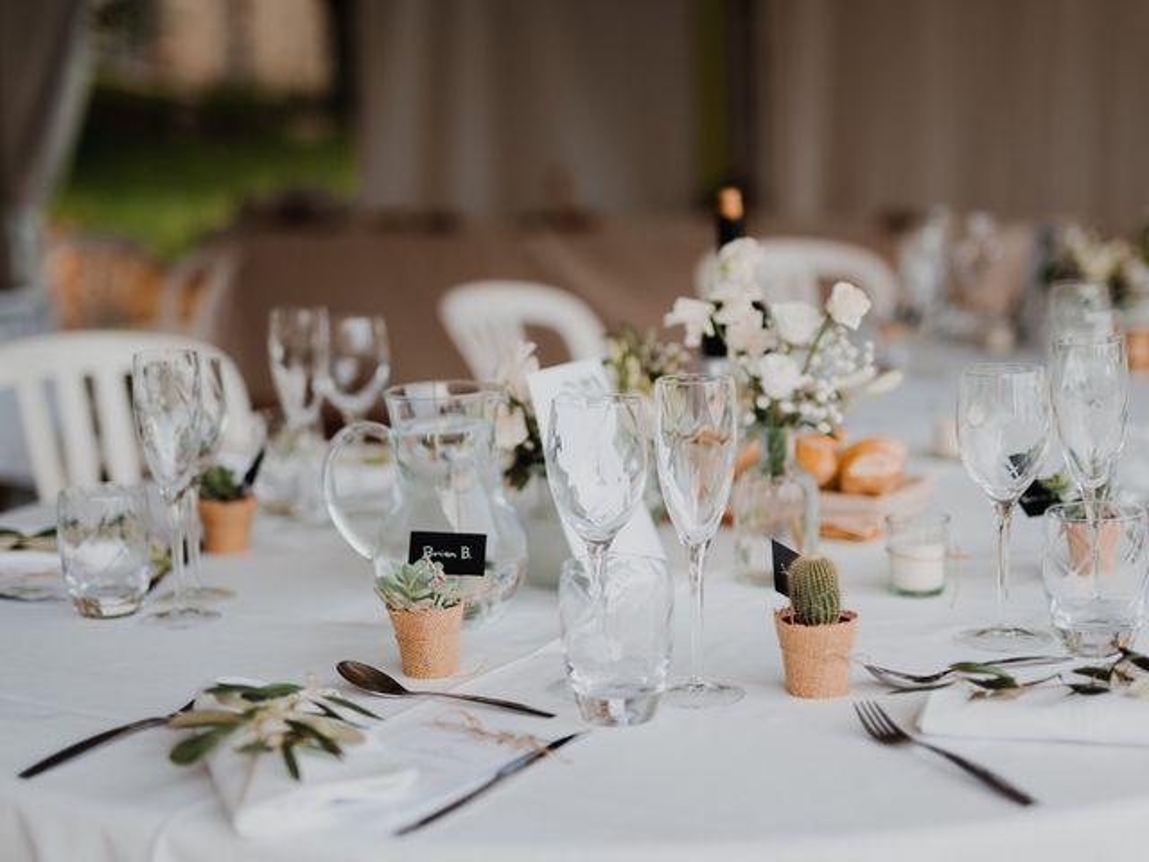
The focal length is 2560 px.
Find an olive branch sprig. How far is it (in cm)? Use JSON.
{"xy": [270, 722], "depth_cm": 155.2}
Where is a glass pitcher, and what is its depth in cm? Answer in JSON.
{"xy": [437, 492], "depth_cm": 186.6}
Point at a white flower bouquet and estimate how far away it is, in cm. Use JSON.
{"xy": [783, 343], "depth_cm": 200.8}
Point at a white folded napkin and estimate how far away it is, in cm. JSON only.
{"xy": [307, 794], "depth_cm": 148.0}
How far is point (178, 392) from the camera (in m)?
1.940
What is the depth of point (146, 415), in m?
1.931
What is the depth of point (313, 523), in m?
2.280
